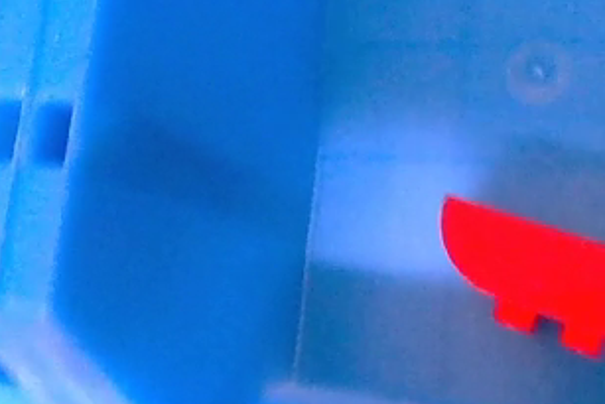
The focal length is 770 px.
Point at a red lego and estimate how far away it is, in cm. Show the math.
Position in the image: (556, 274)
Opposite edges: (516, 328), (550, 227)
Apparent span = √((550 - 516)² + (328 - 227)²) = 107 px
Physical span ≈ 2.5 cm
Depth = focal length × physical span / apparent span = 770 × 2.5 / 107 = 18.0 cm
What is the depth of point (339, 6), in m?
0.238
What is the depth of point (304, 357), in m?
0.223
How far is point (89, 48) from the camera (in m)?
0.134
